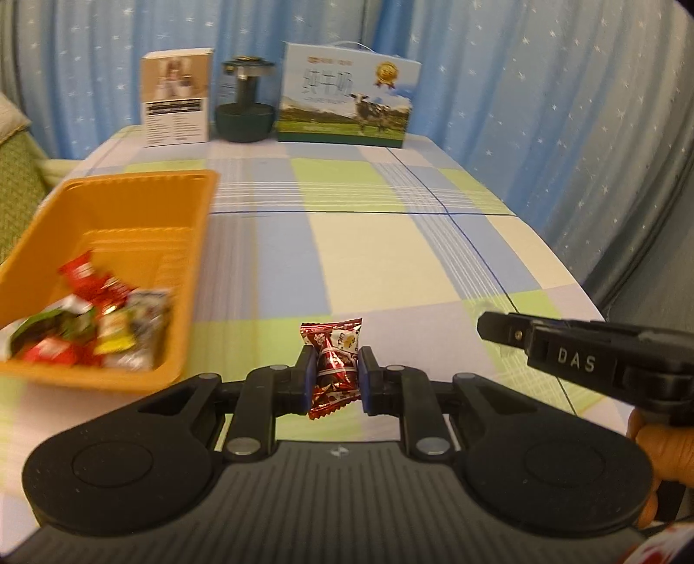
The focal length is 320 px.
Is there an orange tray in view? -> Yes
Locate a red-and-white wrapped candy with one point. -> (334,365)
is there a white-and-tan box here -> Yes
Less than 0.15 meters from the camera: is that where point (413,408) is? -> Yes
